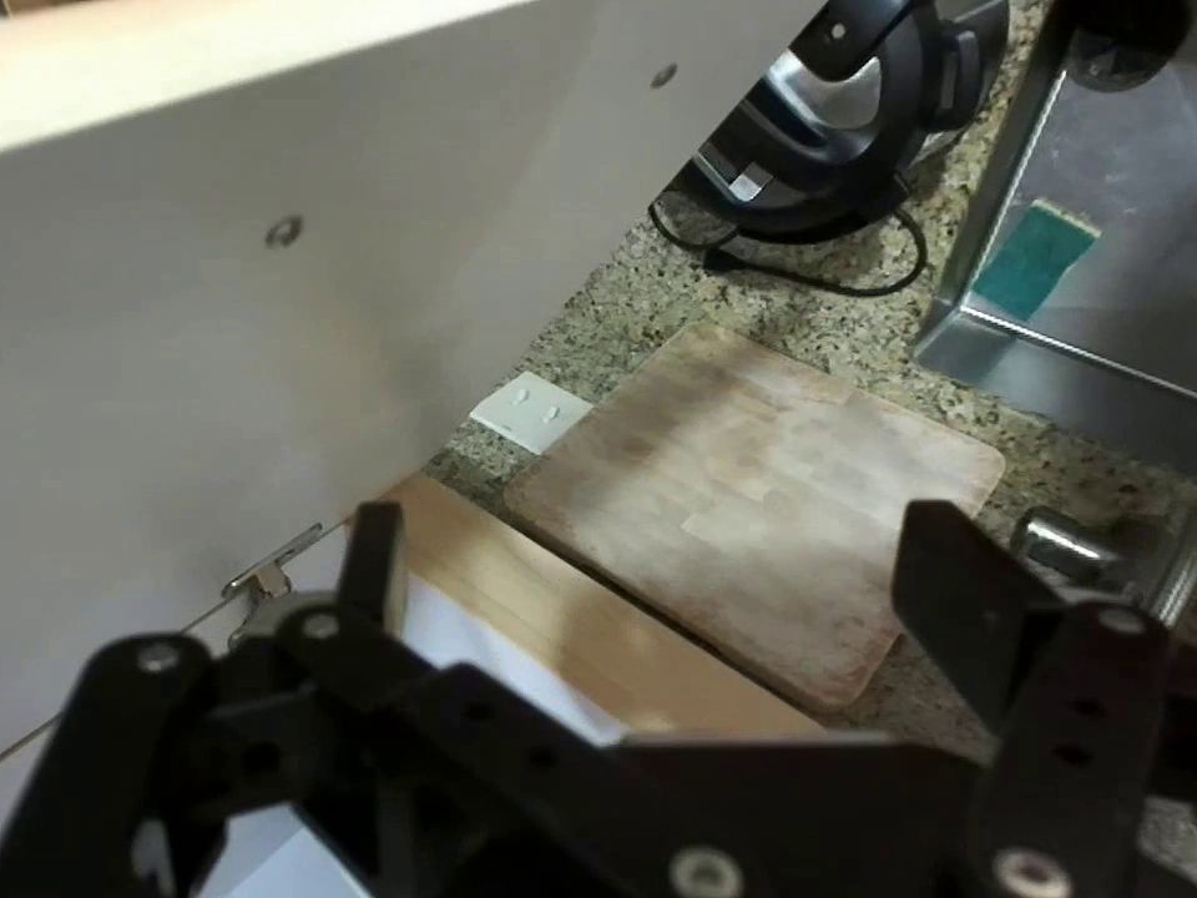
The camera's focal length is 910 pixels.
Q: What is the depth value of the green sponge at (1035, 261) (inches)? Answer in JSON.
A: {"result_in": 38.4}
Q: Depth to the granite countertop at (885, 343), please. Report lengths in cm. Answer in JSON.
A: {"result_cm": 97.8}
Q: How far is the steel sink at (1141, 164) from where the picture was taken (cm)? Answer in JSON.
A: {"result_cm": 87.5}
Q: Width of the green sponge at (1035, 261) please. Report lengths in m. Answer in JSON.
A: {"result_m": 0.072}
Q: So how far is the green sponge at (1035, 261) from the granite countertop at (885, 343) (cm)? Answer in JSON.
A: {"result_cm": 18.1}
